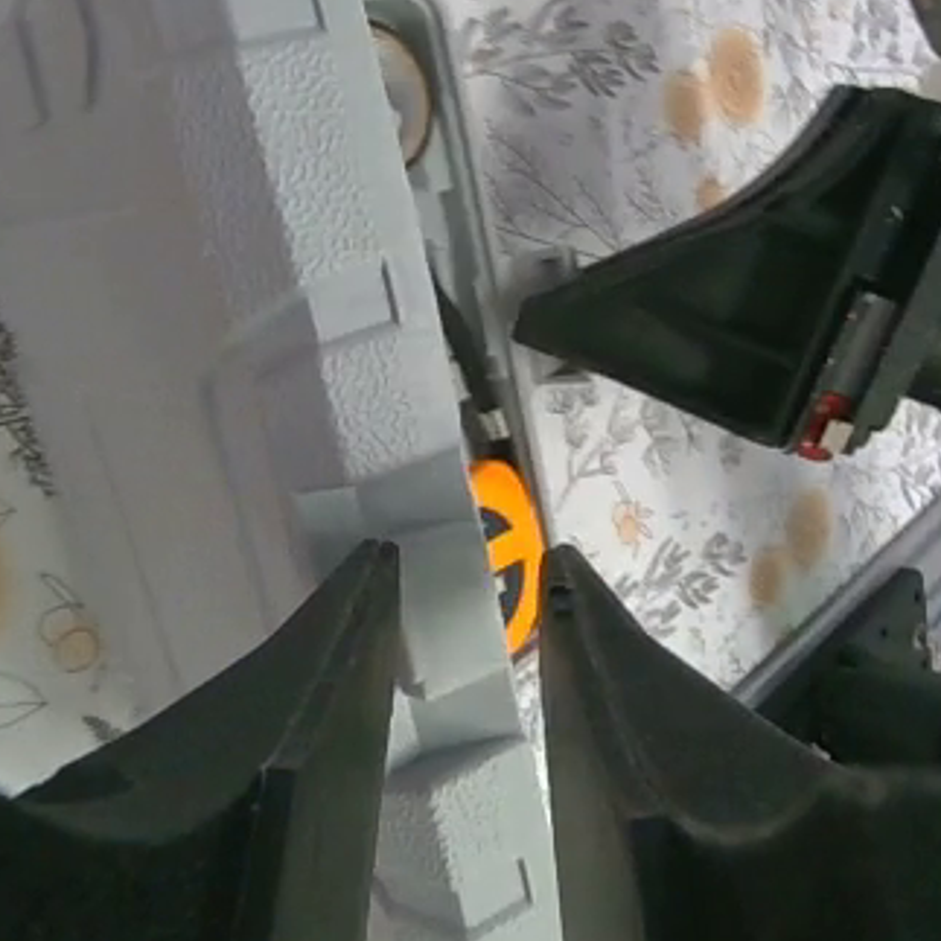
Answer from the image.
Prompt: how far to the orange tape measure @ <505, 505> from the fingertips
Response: approximately 17.9 cm

